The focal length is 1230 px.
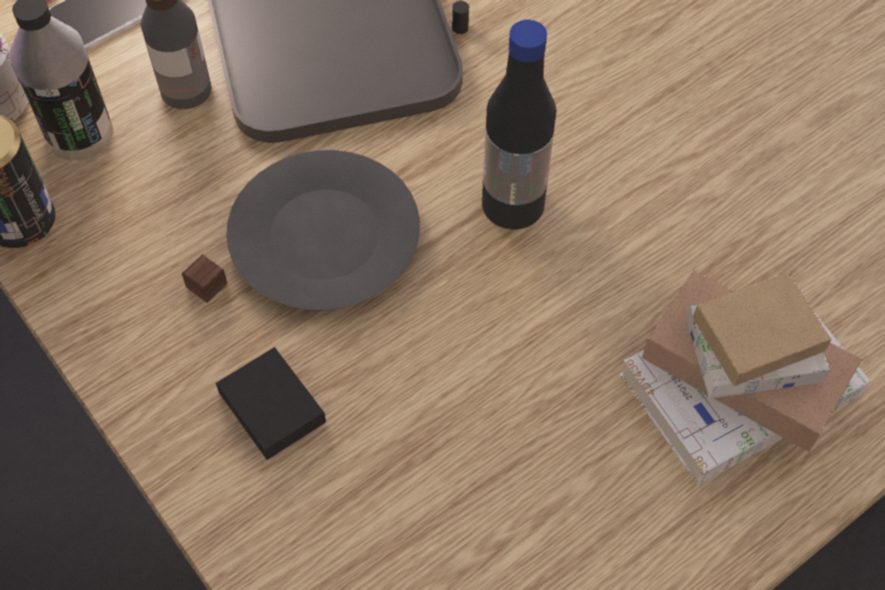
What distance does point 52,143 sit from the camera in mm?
1177

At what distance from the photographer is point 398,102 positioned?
1226mm

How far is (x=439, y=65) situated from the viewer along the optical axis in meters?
1.251

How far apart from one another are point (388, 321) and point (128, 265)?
0.247m

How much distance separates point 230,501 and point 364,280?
232 mm

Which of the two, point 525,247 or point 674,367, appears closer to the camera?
point 674,367

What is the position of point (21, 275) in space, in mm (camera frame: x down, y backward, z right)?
(-18, -1123, -385)

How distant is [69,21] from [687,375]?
0.732 metres

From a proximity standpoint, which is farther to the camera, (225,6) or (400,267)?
(225,6)

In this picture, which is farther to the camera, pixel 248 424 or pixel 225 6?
pixel 225 6

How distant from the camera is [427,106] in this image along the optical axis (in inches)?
47.85

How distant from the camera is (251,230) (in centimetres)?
113.6

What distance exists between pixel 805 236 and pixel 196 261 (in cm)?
56.2

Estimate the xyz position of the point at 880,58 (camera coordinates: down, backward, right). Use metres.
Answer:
(-0.243, -1.262, 0.451)

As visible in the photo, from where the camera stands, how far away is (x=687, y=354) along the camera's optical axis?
1.012 meters

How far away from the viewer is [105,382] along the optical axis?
3.501 ft

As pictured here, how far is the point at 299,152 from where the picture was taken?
47.14 inches
